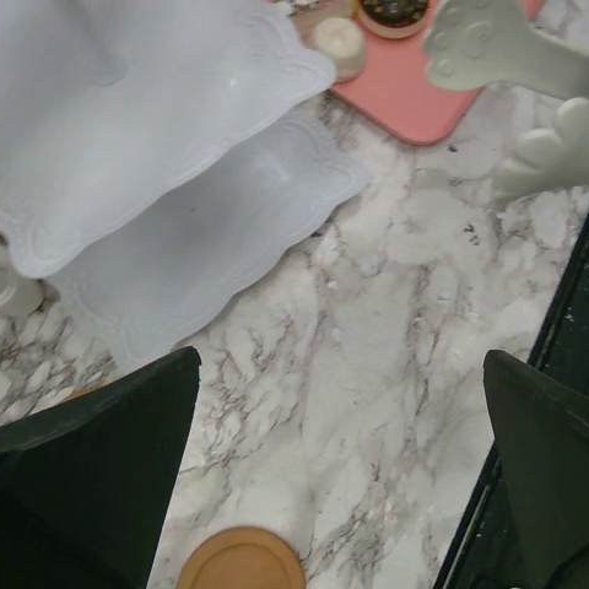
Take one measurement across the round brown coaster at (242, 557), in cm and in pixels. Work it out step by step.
Actual span: about 7.5 cm
Opposite edges: (190, 558), (297, 558)
Span in pixels = 297 - 190 = 107 px
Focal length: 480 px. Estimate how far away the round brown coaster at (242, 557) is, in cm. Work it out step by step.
Depth = focal length * actual span / span in pixels = 480 * 7.5 / 107 = 33.6 cm
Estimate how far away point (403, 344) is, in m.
0.397
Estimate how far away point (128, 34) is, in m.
0.280
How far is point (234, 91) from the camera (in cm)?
27.5
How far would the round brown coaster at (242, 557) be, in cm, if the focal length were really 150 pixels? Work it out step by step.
Depth = focal length * actual span / span in pixels = 150 * 7.5 / 107 = 10.5 cm
